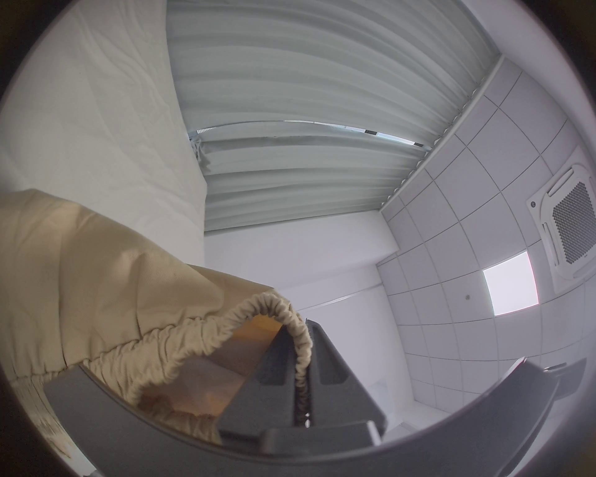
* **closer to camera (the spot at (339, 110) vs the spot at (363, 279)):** the spot at (339, 110)
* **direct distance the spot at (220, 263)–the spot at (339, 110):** 7 ft
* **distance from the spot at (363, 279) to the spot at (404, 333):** 4 ft
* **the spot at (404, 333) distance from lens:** 8 ft
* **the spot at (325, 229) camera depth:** 8 ft
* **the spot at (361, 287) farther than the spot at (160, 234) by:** 7 ft
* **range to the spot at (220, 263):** 6 ft
